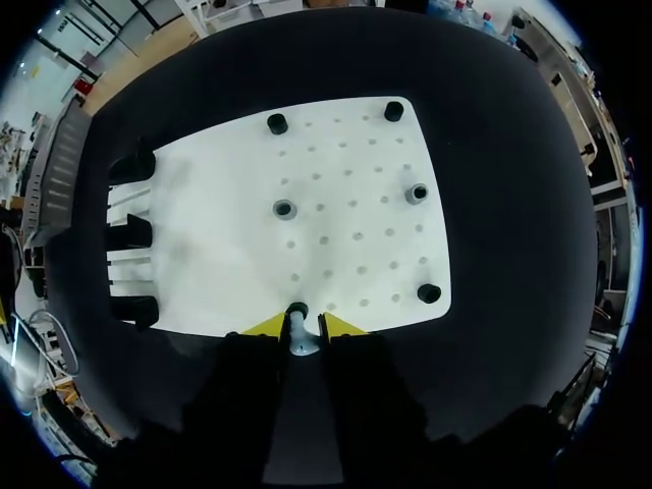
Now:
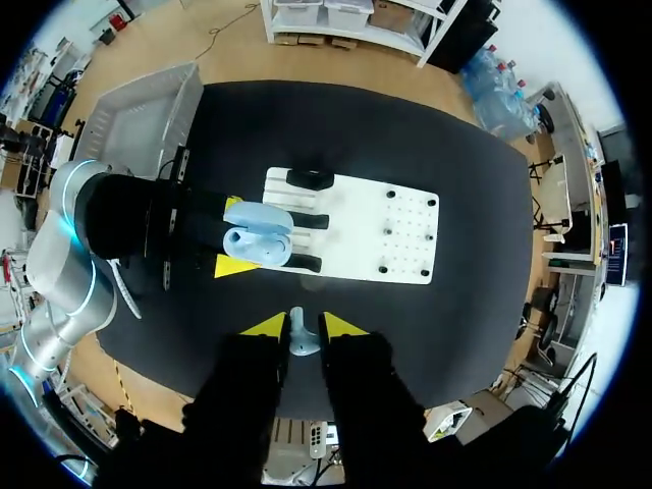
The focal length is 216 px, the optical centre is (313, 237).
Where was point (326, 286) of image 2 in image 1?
[201, 351]
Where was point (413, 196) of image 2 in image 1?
[341, 111]
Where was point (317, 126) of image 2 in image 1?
[167, 93]
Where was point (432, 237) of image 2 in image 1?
[425, 191]
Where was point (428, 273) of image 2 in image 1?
[436, 291]
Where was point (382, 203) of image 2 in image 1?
[263, 150]
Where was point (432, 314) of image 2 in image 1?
[463, 369]
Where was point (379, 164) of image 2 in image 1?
[256, 90]
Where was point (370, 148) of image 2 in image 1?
[239, 77]
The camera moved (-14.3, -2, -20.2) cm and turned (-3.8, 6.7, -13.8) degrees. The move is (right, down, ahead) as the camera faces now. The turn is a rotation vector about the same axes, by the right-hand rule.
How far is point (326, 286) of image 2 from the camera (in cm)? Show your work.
Same point in image 1: (201, 351)
Lens distortion: too large to triangulate
Depth ≈ 33.1 cm
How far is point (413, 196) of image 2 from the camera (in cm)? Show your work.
Same point in image 1: (341, 111)
Lens distortion: too large to triangulate
Depth ≈ 32.9 cm
